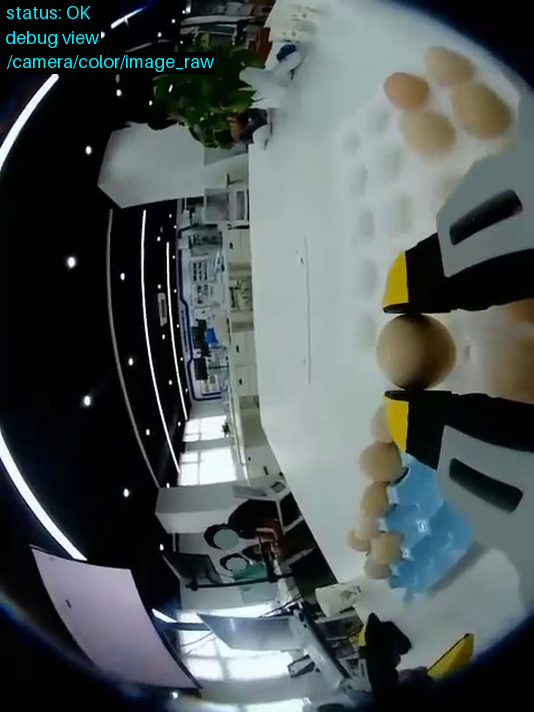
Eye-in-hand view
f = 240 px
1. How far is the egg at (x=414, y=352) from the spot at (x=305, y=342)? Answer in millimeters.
About 380 millimeters, straight-line.
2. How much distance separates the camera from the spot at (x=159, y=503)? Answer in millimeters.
About 3361 millimeters.
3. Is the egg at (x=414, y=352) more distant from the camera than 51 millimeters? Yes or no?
Yes
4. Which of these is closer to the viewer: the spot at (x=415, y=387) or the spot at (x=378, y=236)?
The spot at (x=415, y=387) is nearer.
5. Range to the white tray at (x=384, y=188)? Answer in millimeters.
About 153 millimeters.
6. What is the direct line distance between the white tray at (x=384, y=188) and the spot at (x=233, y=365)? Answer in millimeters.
Estimated: 2677 millimeters.
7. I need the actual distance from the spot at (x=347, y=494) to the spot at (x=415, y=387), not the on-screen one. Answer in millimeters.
Close to 333 millimeters.
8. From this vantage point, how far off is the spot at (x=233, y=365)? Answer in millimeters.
Depth: 2744 millimeters.
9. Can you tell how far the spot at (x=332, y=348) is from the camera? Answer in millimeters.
Somewhere near 363 millimeters.
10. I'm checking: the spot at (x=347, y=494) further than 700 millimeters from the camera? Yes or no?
No
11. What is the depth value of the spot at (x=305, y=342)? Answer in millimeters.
Roughly 468 millimeters from the viewpoint.
